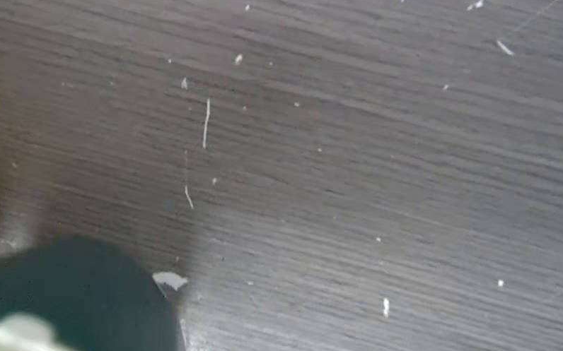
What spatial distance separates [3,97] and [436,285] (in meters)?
0.174

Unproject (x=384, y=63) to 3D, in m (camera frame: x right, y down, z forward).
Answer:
(0.035, -0.038, 0.181)

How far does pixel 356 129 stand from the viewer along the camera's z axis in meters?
0.182

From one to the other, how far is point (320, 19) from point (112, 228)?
105mm

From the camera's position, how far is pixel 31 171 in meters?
0.162

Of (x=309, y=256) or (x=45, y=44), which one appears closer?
(x=45, y=44)

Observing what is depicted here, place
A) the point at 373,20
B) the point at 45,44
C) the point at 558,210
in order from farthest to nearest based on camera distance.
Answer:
the point at 558,210, the point at 373,20, the point at 45,44

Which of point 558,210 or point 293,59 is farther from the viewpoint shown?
point 558,210

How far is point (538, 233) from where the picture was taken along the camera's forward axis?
200 millimetres

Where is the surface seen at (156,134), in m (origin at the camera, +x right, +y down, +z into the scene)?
(-0.047, -0.014, 0.169)

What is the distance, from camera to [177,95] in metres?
0.168

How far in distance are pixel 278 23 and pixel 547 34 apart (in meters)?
0.096

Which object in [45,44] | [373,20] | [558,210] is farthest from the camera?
[558,210]

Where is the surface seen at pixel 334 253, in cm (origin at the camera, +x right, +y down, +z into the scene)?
(1.7, 2.7, 18.7)

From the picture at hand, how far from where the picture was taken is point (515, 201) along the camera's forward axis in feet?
0.646

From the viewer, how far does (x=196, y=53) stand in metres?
0.168

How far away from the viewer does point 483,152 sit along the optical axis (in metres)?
0.192

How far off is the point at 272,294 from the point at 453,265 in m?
0.068

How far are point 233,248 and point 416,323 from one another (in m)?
0.074

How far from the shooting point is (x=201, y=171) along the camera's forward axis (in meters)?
0.174

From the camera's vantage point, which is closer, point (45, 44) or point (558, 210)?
point (45, 44)

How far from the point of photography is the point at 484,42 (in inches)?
7.35

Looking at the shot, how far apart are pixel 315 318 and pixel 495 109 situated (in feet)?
0.318
